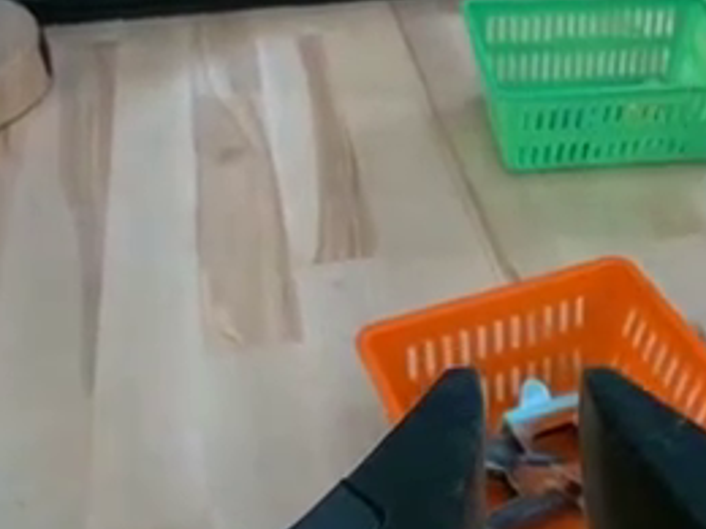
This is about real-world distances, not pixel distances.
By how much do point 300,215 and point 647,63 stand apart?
9.89 inches

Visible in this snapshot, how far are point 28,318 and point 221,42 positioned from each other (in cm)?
25.9

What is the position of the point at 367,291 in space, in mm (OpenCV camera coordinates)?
(8, 13, 410)

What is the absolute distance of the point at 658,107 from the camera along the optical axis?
44.6 centimetres

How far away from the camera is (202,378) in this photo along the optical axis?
1.232 feet

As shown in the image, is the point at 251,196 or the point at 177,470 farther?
the point at 251,196

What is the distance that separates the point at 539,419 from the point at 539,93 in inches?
7.59

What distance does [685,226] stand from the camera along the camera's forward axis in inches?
17.15

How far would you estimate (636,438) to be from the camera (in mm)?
83

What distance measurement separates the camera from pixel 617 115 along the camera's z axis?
1.475 ft

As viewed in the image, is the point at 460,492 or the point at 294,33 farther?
the point at 294,33

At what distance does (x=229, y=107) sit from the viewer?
1.758 feet

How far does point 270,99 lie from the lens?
540mm

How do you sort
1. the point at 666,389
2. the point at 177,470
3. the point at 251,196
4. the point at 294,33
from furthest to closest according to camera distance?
the point at 294,33 > the point at 251,196 > the point at 177,470 > the point at 666,389

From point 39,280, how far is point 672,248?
0.990 feet

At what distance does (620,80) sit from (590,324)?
258mm

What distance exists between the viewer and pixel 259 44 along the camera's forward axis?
1.945 feet

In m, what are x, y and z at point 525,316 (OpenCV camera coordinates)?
(0.066, 0.020, 0.329)

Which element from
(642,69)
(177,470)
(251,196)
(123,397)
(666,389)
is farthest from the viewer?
(642,69)

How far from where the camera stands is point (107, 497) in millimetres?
335

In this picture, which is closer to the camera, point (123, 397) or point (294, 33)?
point (123, 397)

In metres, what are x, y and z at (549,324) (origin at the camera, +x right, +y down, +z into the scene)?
(0.077, 0.023, 0.335)

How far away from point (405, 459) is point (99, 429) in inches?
11.83
